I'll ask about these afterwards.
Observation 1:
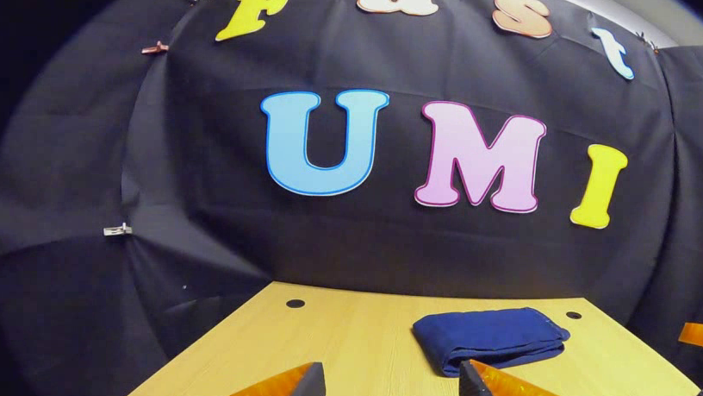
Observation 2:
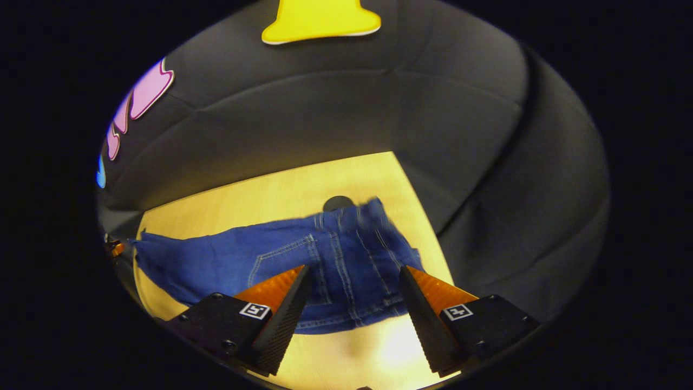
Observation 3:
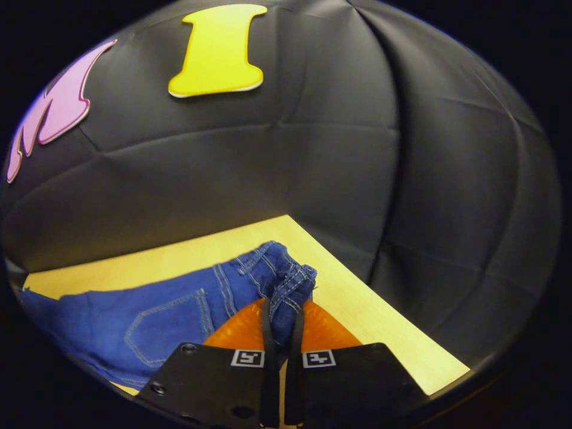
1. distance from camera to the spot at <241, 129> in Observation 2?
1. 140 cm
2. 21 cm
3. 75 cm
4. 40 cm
2.
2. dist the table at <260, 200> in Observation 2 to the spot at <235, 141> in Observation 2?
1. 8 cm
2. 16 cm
2.
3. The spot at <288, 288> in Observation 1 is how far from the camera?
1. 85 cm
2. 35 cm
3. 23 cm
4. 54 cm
1.
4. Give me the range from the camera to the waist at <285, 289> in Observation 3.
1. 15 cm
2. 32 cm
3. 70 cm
1.
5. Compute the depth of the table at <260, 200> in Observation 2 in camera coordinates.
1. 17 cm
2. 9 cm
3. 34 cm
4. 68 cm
3.
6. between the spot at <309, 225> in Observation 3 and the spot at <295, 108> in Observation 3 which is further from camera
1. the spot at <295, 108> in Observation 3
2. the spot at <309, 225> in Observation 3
2.
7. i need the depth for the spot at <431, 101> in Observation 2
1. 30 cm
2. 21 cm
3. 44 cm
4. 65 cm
2.
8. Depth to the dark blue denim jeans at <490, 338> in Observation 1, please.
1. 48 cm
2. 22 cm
1.
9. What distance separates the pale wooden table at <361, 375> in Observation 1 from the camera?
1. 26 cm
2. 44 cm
2.
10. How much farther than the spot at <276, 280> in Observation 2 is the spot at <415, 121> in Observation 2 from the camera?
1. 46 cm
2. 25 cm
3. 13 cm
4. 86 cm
3.
